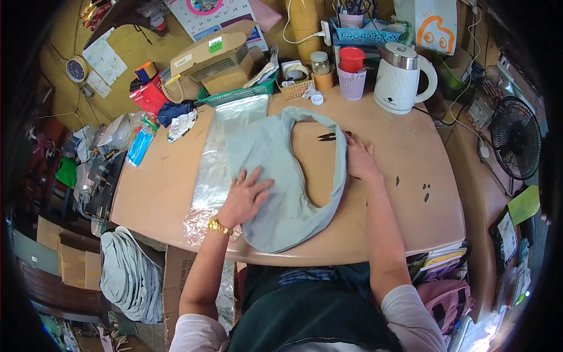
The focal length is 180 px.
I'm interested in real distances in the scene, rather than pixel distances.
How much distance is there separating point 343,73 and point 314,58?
0.12 meters

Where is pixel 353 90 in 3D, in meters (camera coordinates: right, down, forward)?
(0.243, -0.288, 0.499)

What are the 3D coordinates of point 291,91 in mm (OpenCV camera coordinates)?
(44, -303, 575)

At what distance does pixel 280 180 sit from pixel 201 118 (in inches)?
19.12

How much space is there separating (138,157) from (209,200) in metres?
0.58

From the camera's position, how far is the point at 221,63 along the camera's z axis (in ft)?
1.66

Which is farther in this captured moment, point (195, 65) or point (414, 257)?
point (195, 65)

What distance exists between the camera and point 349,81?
0.47m

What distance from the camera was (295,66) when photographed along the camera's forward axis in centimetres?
54.4

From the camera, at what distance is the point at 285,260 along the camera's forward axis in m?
0.40

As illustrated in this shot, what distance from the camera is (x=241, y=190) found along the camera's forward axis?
1.299ft

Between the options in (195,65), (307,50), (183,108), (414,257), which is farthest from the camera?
(183,108)

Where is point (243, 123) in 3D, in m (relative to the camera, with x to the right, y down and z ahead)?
(-0.123, -0.194, 0.601)

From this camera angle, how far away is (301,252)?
15.40 inches

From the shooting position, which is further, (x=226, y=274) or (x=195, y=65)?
(x=226, y=274)

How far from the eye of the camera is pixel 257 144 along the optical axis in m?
0.50

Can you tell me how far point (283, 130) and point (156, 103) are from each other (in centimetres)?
76.7

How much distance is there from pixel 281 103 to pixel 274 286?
0.57 metres

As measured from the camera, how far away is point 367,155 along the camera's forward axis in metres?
0.39

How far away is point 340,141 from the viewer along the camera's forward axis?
0.40m

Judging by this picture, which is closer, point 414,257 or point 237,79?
point 414,257

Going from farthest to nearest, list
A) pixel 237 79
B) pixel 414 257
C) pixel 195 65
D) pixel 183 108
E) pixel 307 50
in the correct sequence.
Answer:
pixel 183 108 → pixel 237 79 → pixel 307 50 → pixel 195 65 → pixel 414 257

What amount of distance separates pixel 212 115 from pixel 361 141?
0.58 meters
